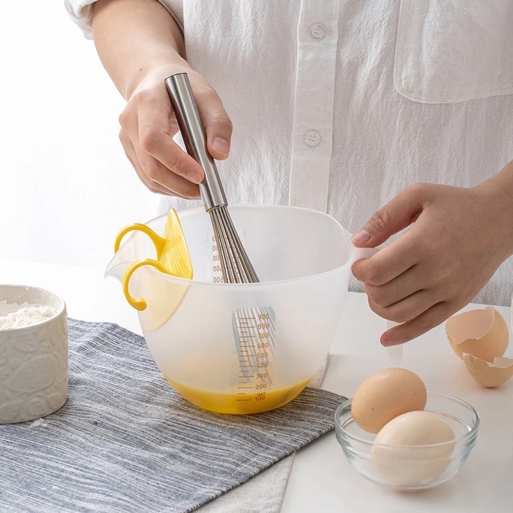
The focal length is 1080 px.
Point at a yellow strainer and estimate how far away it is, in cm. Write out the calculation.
Position in the image: (164, 263)
Opposite edges: (158, 324), (173, 208)
Span in pixels = sqrt((173 - 158)^2 + (324 - 208)^2) = 117 px
True span ≈ 8.4 cm
Distance = focal length * true span / span in pixels = 1080 * 8.4 / 117 = 77.5 cm
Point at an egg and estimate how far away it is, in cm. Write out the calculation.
Position in the image: (413, 449)
Opposite edges: (375, 469), (451, 428)
Span in pixels = sqrt((451 - 375)^2 + (469 - 428)^2) = 86 px
True span ≈ 5.5 cm
Distance = focal length * true span / span in pixels = 1080 * 5.5 / 86 = 69.1 cm
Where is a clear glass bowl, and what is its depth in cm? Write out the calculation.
Position in the image: (410, 457)
Opposite edges: (346, 456), (476, 438)
Span in pixels = sqrt((476 - 346)^2 + (456 - 438)^2) = 131 px
True span ≈ 8.4 cm
Distance = focal length * true span / span in pixels = 1080 * 8.4 / 131 = 69.3 cm
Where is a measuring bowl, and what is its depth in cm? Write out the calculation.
Position in the image: (244, 317)
Opposite edges: (150, 349), (373, 251)
Span in pixels = sqrt((373 - 150)^2 + (349 - 251)^2) = 244 px
True span ≈ 17.4 cm
Distance = focal length * true span / span in pixels = 1080 * 17.4 / 244 = 77.0 cm
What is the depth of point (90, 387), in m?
0.827
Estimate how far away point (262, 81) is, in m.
1.007
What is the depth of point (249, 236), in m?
0.900
